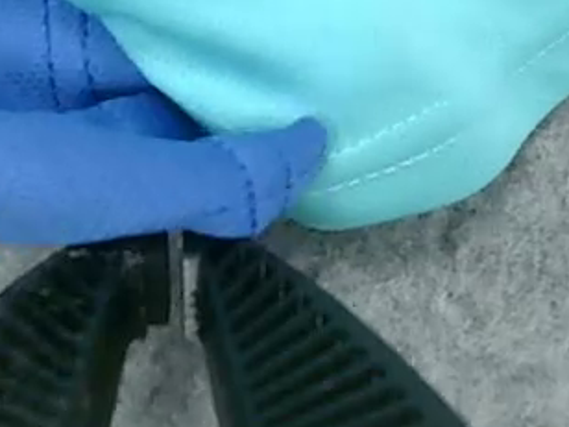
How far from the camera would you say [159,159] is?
0.10m

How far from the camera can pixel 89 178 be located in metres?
0.10

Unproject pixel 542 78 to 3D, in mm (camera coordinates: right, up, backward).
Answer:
(43, 23, -143)

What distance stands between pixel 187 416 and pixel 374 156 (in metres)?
0.05

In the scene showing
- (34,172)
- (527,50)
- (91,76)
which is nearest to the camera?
(34,172)

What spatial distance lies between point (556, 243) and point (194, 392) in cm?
7.0

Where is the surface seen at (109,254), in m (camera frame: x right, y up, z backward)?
(-0.024, -0.006, -0.116)

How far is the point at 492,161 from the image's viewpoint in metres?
0.14

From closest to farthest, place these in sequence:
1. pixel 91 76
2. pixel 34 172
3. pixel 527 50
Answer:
pixel 34 172 → pixel 91 76 → pixel 527 50

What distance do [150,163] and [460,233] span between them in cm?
6.9

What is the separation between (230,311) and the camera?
110 mm

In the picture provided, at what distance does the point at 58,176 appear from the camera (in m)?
0.10

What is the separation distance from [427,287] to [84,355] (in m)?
0.07

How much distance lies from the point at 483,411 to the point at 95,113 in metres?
0.09

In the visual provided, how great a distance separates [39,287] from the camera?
0.353ft

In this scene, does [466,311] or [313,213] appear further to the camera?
[466,311]

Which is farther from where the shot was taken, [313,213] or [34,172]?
[313,213]

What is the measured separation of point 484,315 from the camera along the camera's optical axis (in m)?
0.15

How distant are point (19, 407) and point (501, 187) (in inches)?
3.79

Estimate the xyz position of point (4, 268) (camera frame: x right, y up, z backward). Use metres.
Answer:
(-0.044, -0.009, -0.132)

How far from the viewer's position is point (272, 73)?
0.12 m

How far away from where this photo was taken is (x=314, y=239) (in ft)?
0.48

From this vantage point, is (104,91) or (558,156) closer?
(104,91)
